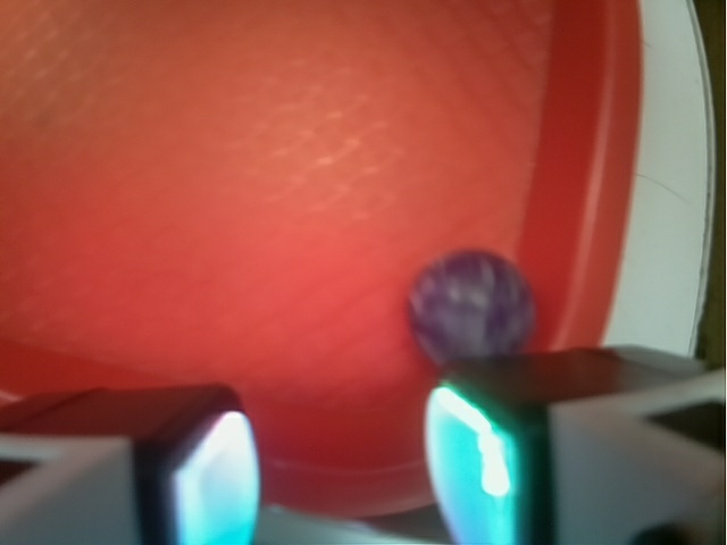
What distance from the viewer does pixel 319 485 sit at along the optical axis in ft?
0.269

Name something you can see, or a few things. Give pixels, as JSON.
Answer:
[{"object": "ball", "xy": [471, 308]}]

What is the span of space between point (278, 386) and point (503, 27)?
0.389 ft

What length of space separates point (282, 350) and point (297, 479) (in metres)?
0.031

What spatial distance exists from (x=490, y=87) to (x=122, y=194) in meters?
0.104

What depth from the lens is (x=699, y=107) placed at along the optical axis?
10.6cm

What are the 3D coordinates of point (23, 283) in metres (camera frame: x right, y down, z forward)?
(-0.088, 0.002, 0.095)

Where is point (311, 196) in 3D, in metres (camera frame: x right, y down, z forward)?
(-0.009, -0.021, 0.099)

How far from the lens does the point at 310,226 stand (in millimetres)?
99

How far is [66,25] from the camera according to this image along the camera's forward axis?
9.6 centimetres

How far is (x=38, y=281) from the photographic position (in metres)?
0.095

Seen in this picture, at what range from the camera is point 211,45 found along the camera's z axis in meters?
0.098

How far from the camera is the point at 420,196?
0.101 meters

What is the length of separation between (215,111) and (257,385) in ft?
0.241

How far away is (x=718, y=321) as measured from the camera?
9.8 cm
